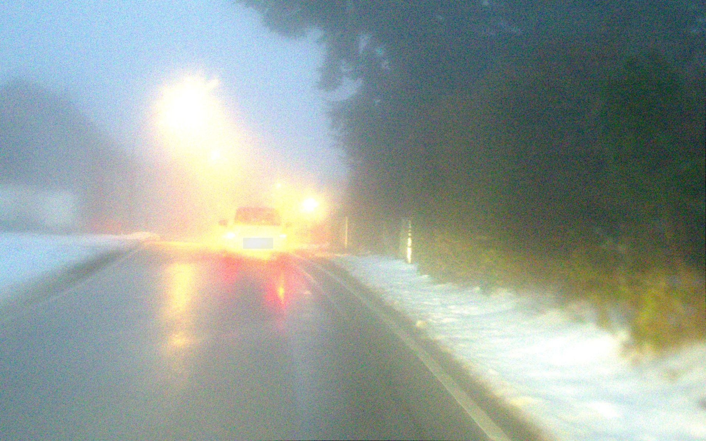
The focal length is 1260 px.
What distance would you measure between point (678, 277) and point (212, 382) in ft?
13.7

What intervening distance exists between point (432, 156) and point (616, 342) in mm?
8853

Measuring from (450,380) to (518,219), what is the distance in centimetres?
377

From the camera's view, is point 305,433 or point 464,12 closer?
point 305,433

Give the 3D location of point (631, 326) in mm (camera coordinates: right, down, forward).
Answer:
(2592, 1012, 11617)

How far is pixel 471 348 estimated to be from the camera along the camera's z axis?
13.1 metres

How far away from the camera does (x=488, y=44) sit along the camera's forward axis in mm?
36221

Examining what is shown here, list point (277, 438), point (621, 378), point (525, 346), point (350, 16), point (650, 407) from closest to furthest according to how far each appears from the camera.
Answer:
point (277, 438), point (650, 407), point (621, 378), point (525, 346), point (350, 16)

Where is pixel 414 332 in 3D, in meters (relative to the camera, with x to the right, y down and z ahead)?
(0.76, 1.36, 14.89)

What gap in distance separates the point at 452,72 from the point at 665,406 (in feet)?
87.5

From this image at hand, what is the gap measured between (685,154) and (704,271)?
3.70ft

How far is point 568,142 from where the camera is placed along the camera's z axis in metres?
12.0

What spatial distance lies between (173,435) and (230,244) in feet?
72.1

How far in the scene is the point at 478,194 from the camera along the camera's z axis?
16136 millimetres

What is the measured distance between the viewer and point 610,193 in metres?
13.3

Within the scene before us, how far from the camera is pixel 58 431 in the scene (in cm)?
818

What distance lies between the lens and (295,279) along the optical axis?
98.5 feet

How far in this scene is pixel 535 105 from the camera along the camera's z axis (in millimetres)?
13625

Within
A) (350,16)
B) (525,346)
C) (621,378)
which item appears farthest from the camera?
(350,16)

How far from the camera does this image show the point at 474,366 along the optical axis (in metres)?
11.6

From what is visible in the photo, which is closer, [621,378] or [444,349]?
[621,378]

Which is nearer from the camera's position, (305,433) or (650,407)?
(305,433)

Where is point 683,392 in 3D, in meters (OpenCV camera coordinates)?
(2.54, 1.34, 9.60)
